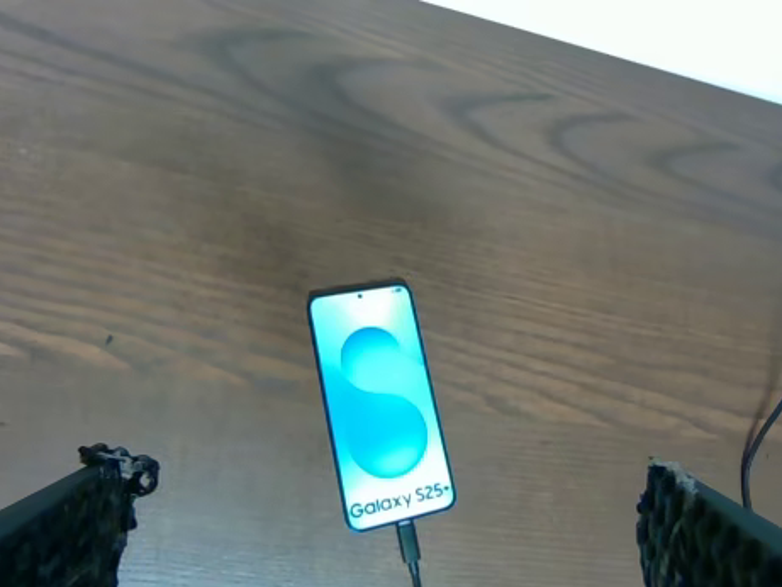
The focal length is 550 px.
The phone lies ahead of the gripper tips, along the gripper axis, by 21.9 centimetres.
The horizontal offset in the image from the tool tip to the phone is 0.4 centimetres to the left.
